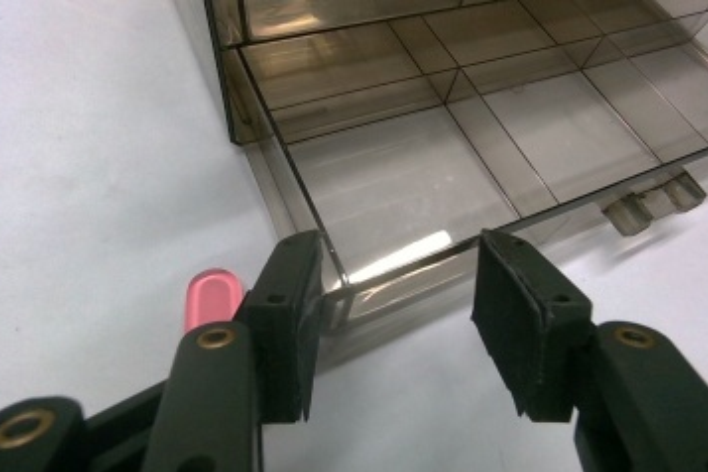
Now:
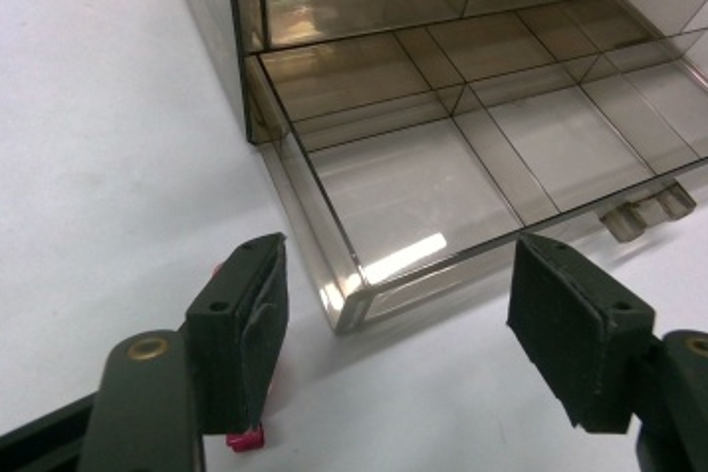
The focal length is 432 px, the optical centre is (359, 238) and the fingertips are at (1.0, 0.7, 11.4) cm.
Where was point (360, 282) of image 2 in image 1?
[339, 280]
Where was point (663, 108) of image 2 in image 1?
[671, 93]
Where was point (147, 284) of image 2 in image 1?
[120, 297]
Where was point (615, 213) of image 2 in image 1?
[619, 204]
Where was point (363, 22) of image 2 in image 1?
[355, 12]
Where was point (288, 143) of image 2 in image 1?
[272, 140]
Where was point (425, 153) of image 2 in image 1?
[416, 144]
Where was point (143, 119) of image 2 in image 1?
[122, 119]
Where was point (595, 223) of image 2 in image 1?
[597, 215]
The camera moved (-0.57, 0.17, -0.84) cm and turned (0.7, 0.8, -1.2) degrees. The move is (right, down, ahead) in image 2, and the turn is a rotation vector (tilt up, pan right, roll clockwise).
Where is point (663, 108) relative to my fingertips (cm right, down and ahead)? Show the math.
Match in image 1: (671, 93)
Lens distortion: small
Corrected for the turn = (671, 93) rotated by (-0.7, -0.8, 1.2) degrees = (664, 107)
Disparity in x = 664 − 663 = 1 px, too small to triangulate
Depth ≈ 20.5 cm
Right of the camera ≈ 14.6 cm
Down from the camera ≈ -6.3 cm
From the fingertips = (right, down, depth) − fingertips = (14.6, -6.3, 20.5) − (1.0, 0.7, 11.4) = (13.6, -7.0, 9.1) cm
If I closed now, would that point be between the fingertips? no
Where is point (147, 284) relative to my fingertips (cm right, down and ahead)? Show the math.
Match in image 1: (120, 297)
Lens distortion: small
Corrected for the turn = (120, 297) rotated by (-0.7, -0.8, 1.2) degrees = (110, 298)
Disparity in x = 110 − 147 = -37 px
Pixels from centre = 110 − 359 = -249 px
Depth = (focal length × move right − pixels from centre × move ahead) / disparity = (432 × (-0.57) − (-249) × (-0.84)) / (-37) = (-246.24 − 209.16) / (-37) = -455.4 / (-37) = 12.3 cm
Right of the camera = (x − centre x) × depth / focal length = (147 − 359) × 12.3 / 432 = -6.0 cm
Down from the camera = (y − centre y) × depth / focal length = (284 − 238) × 12.3 / 432 = 1.3 cm
From the fingertips = (right, down, depth) − fingertips = (-6.0, 1.3, 12.3) − (1.0, 0.7, 11.4) = (-7.0, 0.6, 0.9) cm
If I closed now, would that point be between the fingertips? no
